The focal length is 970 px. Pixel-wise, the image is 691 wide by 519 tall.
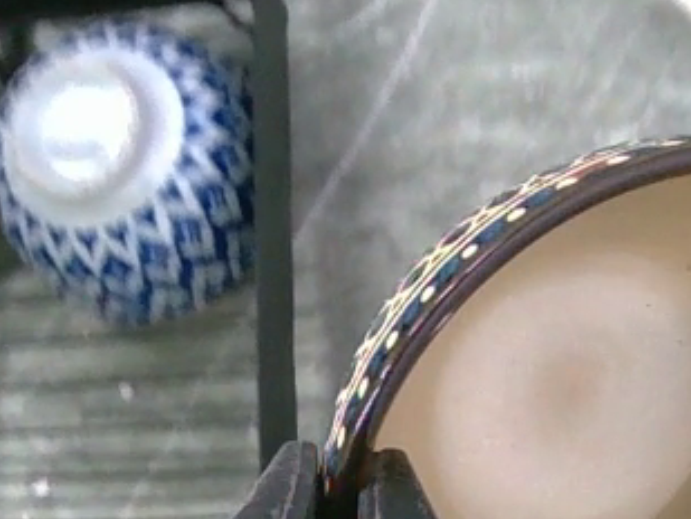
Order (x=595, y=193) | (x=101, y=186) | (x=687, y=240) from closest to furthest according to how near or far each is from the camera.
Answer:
(x=595, y=193) < (x=687, y=240) < (x=101, y=186)

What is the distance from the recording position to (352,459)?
0.406ft

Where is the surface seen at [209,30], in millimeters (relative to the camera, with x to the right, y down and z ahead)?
(-58, -98, 430)

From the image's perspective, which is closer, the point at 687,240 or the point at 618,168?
the point at 618,168

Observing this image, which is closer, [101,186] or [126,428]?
[101,186]

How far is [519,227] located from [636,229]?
0.04 metres

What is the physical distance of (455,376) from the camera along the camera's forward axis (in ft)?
0.53

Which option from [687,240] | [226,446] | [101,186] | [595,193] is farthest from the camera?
[226,446]

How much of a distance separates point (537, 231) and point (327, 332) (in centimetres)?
27.0

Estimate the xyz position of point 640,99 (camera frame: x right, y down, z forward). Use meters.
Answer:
(0.117, -0.062, 0.384)

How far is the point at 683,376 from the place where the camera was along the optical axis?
0.543 feet

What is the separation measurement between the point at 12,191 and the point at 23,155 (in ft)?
0.06

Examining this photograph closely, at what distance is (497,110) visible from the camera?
1.301 feet

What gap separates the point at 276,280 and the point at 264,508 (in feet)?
0.77

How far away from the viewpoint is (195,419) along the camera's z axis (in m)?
0.40

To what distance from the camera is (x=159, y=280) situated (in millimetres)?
357

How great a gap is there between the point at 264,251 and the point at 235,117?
0.05m

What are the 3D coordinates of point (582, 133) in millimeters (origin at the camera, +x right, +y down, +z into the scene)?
(94, -50, 386)

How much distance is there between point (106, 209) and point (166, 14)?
0.13 meters

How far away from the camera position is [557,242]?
15.6 centimetres

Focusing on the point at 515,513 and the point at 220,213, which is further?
the point at 220,213

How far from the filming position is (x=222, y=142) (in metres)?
0.35

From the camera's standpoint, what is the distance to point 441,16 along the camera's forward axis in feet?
1.35
